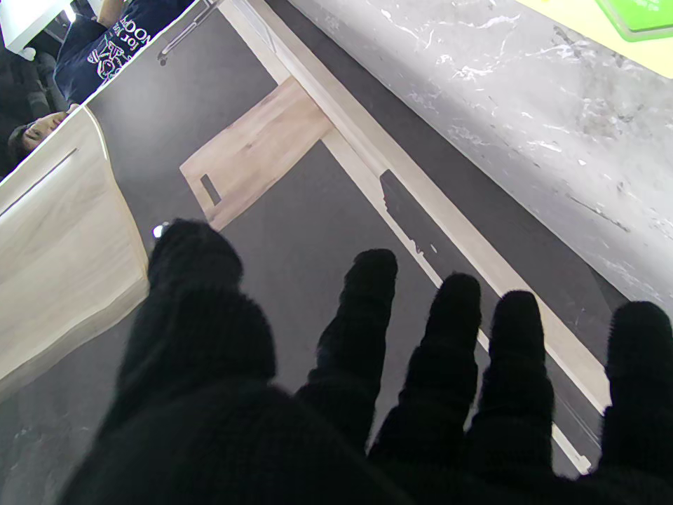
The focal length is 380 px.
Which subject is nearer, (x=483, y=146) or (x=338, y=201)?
(x=483, y=146)

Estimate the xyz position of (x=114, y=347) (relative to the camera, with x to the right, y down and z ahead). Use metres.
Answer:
(-0.345, 0.148, 0.639)

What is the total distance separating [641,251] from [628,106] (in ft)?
0.500

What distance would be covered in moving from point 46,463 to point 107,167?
0.526 meters

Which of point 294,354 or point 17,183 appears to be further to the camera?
point 17,183

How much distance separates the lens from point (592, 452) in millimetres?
394

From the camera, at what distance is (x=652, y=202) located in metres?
0.236

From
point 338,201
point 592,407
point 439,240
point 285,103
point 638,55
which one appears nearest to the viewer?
point 638,55

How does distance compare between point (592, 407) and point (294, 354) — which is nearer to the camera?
point (592, 407)

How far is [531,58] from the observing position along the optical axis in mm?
240

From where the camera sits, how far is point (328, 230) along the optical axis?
638 mm

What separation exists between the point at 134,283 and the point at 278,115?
15.83 inches

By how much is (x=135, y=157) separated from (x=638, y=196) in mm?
908

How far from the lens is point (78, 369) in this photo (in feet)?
2.128

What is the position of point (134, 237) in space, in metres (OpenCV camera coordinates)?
(-0.356, -0.028, 0.718)

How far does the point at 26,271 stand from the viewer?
2.555 ft

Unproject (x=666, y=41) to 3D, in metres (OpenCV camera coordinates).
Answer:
(0.143, -0.092, 0.148)

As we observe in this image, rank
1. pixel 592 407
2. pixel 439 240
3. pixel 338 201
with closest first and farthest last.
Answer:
pixel 592 407
pixel 439 240
pixel 338 201

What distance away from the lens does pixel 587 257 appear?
0.394 metres

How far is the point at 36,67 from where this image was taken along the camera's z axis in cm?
275.1

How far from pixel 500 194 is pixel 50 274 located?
79.8 cm

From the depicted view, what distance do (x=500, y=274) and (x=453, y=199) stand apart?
0.135 metres

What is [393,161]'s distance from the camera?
60.8cm
